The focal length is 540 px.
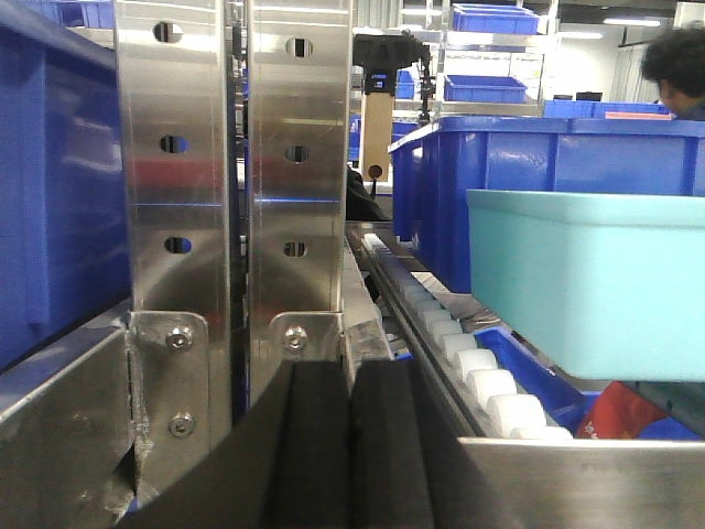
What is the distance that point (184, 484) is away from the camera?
0.075m

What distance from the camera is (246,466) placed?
0.079 metres

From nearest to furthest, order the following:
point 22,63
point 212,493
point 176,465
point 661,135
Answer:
point 212,493 → point 22,63 → point 176,465 → point 661,135

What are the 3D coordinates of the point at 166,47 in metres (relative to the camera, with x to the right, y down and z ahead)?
(-0.077, -0.086, 0.247)

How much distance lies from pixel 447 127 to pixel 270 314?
0.261 meters

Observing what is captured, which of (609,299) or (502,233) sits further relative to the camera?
(502,233)

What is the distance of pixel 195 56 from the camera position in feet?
0.812

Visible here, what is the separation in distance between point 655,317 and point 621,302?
21 millimetres

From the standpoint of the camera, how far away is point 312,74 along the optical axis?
0.843ft

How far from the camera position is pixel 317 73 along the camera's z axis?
257 mm

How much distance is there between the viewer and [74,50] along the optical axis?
261 mm

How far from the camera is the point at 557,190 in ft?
1.715

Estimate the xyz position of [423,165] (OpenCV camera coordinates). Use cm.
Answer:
(9.4, -8.2, 60.6)

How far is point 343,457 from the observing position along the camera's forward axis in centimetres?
8.5

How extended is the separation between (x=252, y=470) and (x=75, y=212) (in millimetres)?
258

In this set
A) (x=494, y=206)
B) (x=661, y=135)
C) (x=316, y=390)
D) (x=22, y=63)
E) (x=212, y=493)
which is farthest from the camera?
(x=661, y=135)

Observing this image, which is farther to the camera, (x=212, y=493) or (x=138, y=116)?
(x=138, y=116)

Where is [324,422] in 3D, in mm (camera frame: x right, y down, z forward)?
(-2, 31, 94)

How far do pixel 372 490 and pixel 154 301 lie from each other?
0.745ft

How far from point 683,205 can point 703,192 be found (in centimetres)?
28.9

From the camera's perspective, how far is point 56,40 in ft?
0.803

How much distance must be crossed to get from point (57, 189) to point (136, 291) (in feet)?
0.211
